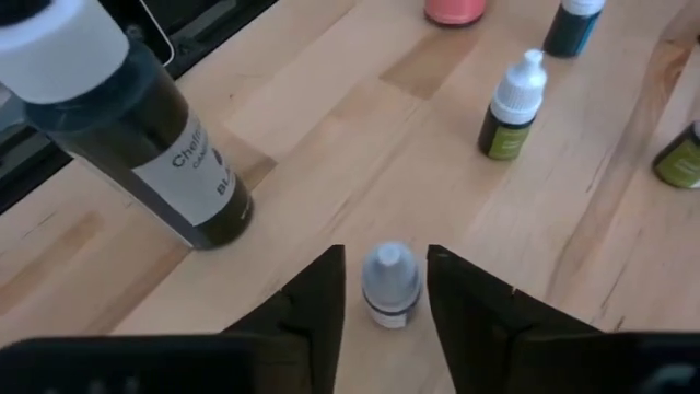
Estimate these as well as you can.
Operator: What's the camera depth reading for the large black bottle at (142,131)? Round it. Use a full sentence.
Robot: The camera depth at the large black bottle at (142,131) is 9 centimetres.
Operator: Which has the larger depth value, the tiny white-capped bottle at (389,285) or pixel (479,39)? Use a full sentence.
Robot: As for the tiny white-capped bottle at (389,285) and pixel (479,39), the farther away is pixel (479,39).
Operator: What's the distance to pixel (623,199) from the camera position? Round it. Use a full sentence.
Robot: In camera coordinates, pixel (623,199) has a depth of 14 centimetres.
Operator: Report the depth value at pixel (468,228). Round it. Use a full sentence.
Robot: Pixel (468,228) is at a depth of 14 centimetres.
Operator: depth of pixel (254,135)
Round it. Use a full sentence.
Robot: The photo places pixel (254,135) at a depth of 18 centimetres.
Operator: Which sits in front relative to the camera, pixel (643,184) or pixel (120,124)? Use a full sentence.
Robot: Between pixel (643,184) and pixel (120,124), the one that comes first in depth is pixel (120,124).
